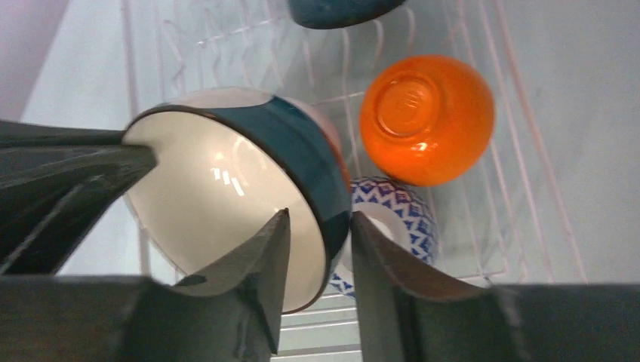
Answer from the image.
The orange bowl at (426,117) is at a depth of 238 mm.
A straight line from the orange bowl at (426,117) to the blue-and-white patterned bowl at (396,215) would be 79 mm long.
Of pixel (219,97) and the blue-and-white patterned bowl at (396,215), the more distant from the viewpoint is the blue-and-white patterned bowl at (396,215).
